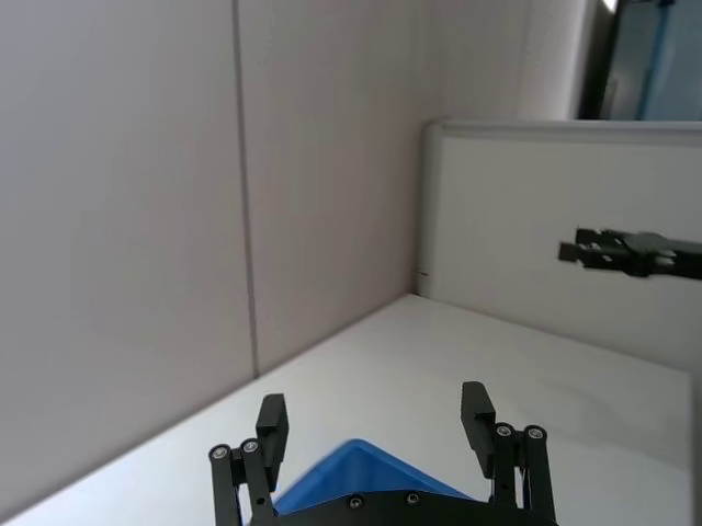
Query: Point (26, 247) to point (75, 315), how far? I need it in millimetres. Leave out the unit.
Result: 77
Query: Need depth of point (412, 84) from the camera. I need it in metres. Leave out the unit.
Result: 0.789
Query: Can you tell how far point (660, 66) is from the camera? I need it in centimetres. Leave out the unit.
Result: 143.1
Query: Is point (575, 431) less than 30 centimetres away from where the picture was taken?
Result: Nope.
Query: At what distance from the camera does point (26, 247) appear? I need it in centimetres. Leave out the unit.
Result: 36.2
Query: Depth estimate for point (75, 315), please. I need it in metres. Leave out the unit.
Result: 0.404
